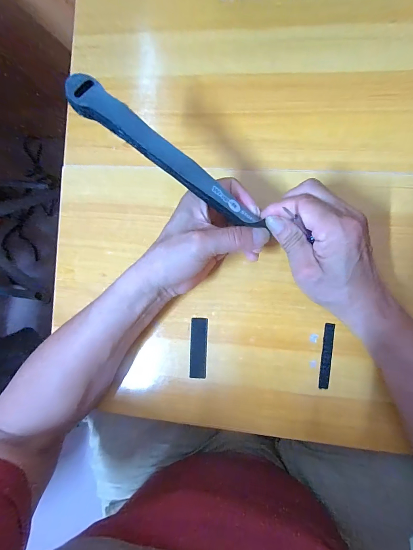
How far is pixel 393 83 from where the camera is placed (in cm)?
30.4

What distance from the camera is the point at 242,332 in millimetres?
323

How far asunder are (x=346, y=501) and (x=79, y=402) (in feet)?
1.153

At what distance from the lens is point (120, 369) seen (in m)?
0.340

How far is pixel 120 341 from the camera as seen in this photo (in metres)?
0.302

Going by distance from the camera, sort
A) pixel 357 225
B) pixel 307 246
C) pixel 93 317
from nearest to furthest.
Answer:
pixel 357 225 → pixel 307 246 → pixel 93 317

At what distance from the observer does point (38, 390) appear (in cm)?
29.3

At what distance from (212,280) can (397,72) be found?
12.10 inches

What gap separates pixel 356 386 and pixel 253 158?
0.917 feet

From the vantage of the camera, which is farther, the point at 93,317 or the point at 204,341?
the point at 204,341

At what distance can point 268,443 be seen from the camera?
1.335ft

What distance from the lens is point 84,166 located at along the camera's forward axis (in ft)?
1.229

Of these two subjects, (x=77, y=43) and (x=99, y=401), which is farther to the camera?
(x=77, y=43)

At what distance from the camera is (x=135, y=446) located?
1.247 feet

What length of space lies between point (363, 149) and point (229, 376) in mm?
298

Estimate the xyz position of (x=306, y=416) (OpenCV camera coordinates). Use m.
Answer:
(0.114, 0.161, 0.302)

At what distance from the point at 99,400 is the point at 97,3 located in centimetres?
48.8

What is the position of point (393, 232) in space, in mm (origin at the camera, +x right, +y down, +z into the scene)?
(202, -45, 290)

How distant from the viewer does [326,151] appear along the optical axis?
12.17 inches

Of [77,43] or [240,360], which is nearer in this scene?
[240,360]

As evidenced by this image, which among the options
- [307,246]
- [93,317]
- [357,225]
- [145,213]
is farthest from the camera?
[145,213]

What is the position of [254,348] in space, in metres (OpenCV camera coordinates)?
(0.057, 0.086, 0.319)

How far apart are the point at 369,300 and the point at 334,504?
30.0 cm
